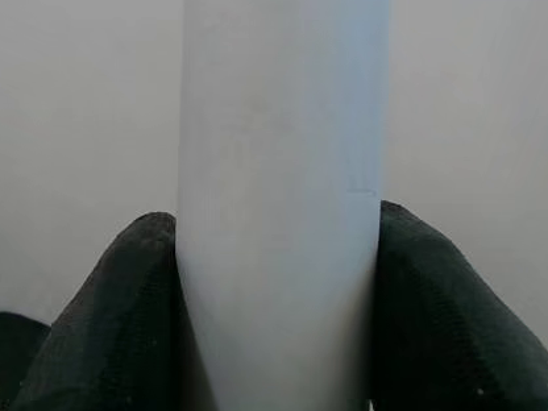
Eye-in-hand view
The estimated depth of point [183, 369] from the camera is 7.8 cm.
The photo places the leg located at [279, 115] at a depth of 7.0 cm.
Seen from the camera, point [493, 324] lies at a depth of 6.5 cm.
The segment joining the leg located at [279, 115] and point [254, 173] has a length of 0.8 cm.
